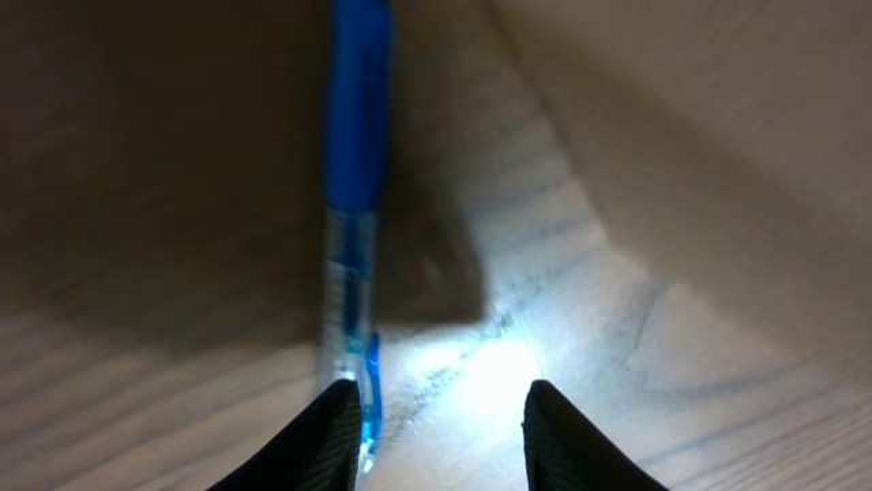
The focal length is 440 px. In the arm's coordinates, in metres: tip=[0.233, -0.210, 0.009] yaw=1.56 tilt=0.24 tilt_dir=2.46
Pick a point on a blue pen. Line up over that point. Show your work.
Blue pen: at (359, 97)
Spot straight below the gripper: (422, 354)
Gap right in the image ≈ -0.014 m
Gap up in the image ≈ 0.063 m
Image right, in the arm's axes = (cos(yaw), sin(yaw)) = (cos(1.56), sin(1.56)) = (0.011, 1.000)
Image up, in the arm's axes = (-sin(yaw), cos(yaw)) = (-1.000, 0.011)
Move = gap right · image right + gap up · image up = -0.014 · (0.011, 1.000) + 0.063 · (-1.000, 0.011) = (-0.063, -0.013) m
Target = tip + move = (0.233, -0.210) + (-0.063, -0.013) = (0.170, -0.223) m
Length of the move = √((-0.063)² + (-0.013)²) = 0.064 m
Already lined up (within 0.02 m)? 0.064 ≥ 0.02, so no
